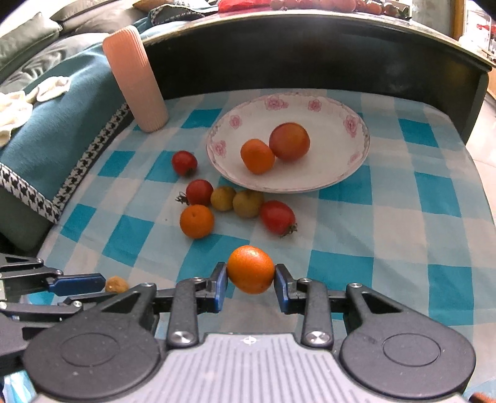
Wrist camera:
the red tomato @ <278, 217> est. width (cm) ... 3
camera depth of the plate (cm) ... 25
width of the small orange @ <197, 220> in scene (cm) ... 3
